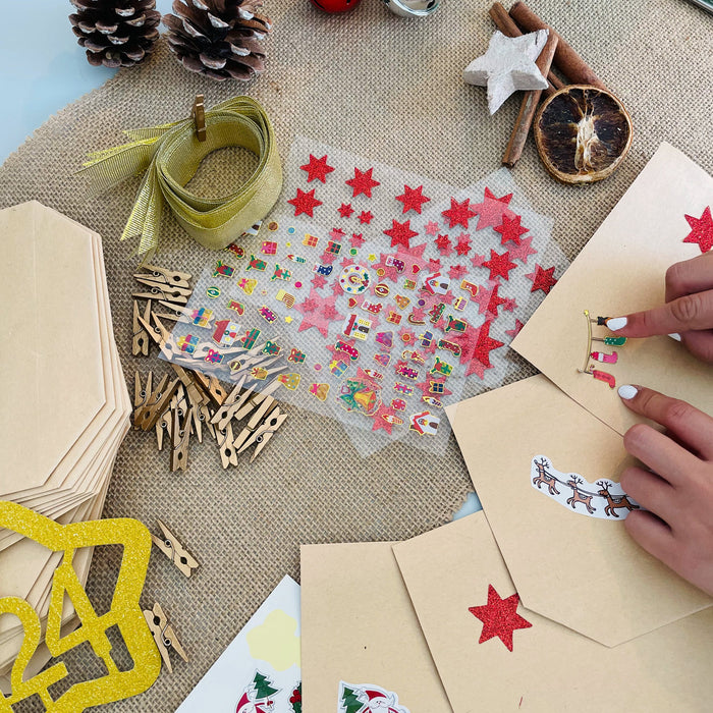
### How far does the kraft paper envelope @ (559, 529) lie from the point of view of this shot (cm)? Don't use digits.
forty-four centimetres

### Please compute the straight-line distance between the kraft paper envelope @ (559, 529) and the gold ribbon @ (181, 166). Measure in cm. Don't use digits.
twenty-seven centimetres

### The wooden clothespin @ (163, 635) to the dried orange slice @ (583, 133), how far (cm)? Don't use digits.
thirty-four centimetres

